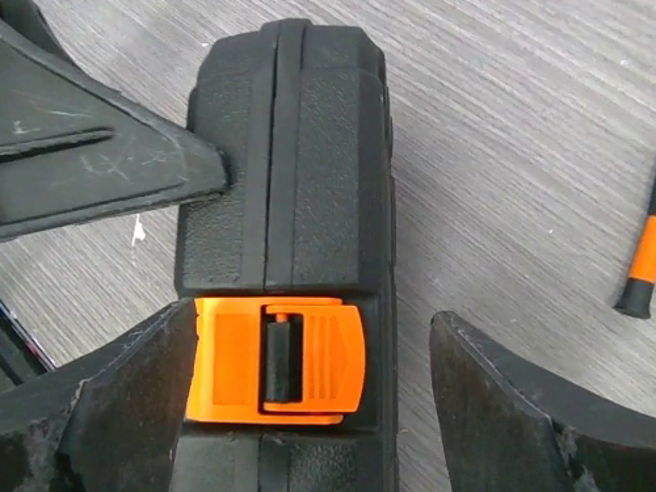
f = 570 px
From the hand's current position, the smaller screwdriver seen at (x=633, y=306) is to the right.
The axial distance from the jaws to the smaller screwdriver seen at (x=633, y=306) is 67 millimeters.
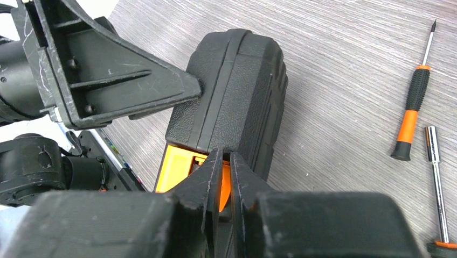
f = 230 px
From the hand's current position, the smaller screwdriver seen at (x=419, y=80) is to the right.
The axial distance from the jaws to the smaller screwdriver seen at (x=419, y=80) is 96 millimeters.
